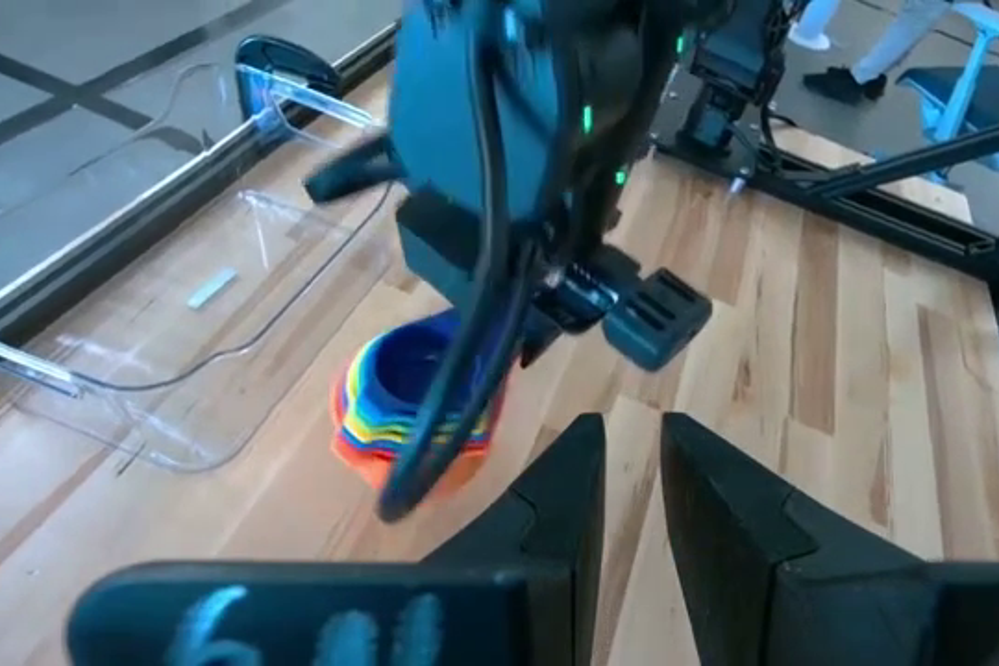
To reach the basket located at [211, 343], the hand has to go left.
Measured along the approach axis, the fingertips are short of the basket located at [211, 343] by 28.1 centimetres.
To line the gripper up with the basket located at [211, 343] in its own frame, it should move 26.3 centimetres left and 8.5 centimetres down.
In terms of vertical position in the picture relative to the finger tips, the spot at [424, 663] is further down.
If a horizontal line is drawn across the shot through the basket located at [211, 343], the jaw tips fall below it.
